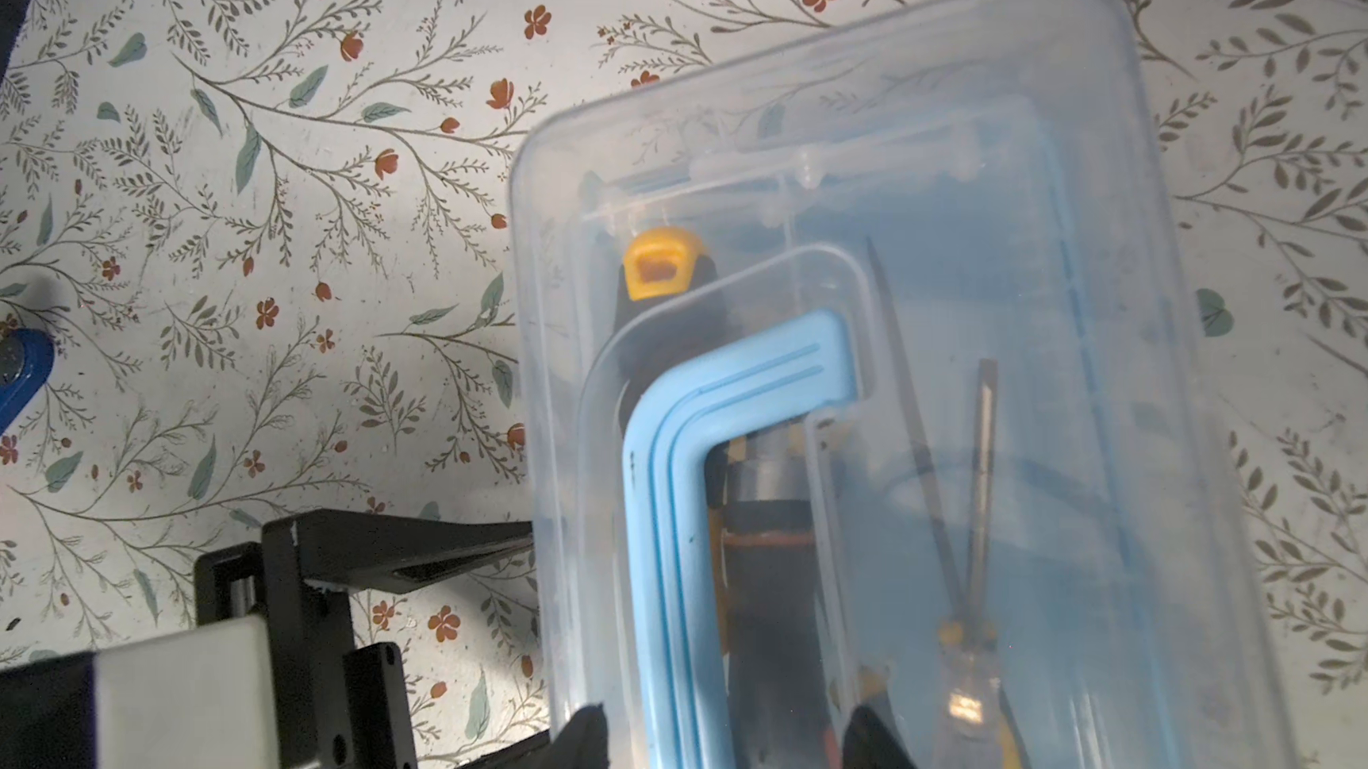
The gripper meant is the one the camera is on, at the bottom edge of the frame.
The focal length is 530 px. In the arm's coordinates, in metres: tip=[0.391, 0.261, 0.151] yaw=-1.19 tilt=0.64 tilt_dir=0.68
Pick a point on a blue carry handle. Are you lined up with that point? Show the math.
Blue carry handle: at (777, 374)
Where the gripper would land if lowered vertically: (738, 702)
Gap right in the picture ~ 0.009 m
Gap up in the picture ~ 0.064 m
Picture right, in the arm's axes = (cos(yaw), sin(yaw)) = (cos(-1.19), sin(-1.19)) = (0.372, -0.928)
Picture up, in the arm's axes = (-sin(yaw), cos(yaw)) = (0.928, 0.372)
Move = gap right * picture right + gap up * picture up = 0.009 * (0.372, -0.928) + 0.064 * (0.928, 0.372) = (0.063, 0.015) m
Goal = tip + move = (0.391, 0.261) + (0.063, 0.015) = (0.454, 0.276) m
Distance to move = sqrt(0.063**2 + 0.015**2) = 0.065 m
Lined up (within 0.02 m)? 0.065 >= 0.02, so no
